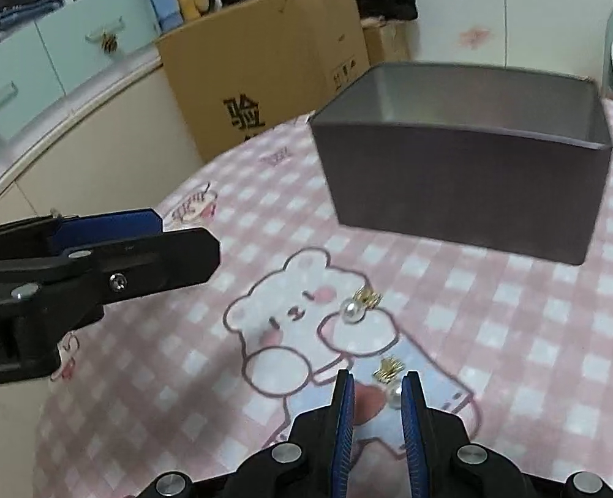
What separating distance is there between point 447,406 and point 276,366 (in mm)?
76

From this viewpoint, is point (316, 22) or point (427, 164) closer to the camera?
point (427, 164)

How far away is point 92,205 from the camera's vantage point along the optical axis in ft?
2.66

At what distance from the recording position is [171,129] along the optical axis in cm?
99.0

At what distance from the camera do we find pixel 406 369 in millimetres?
142

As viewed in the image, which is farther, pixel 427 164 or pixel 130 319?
pixel 130 319

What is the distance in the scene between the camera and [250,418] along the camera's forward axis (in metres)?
0.15

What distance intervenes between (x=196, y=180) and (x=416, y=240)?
0.21 metres

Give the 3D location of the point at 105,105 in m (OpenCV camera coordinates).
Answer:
(-0.508, -0.358, 0.794)

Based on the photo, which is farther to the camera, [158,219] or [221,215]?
[221,215]

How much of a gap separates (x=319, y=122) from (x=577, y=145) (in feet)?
0.38

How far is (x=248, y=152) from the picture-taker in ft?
1.09

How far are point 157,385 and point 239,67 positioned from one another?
810 mm

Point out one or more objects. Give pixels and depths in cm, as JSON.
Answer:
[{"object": "tablecloth", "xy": [560, 331], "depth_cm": 12.9}, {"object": "box", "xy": [462, 184], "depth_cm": 15.8}]

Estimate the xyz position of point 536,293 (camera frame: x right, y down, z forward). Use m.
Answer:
(0.102, 0.019, 0.146)

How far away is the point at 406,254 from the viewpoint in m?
0.19

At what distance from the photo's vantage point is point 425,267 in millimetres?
178

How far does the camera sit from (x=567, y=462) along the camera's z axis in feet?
0.30
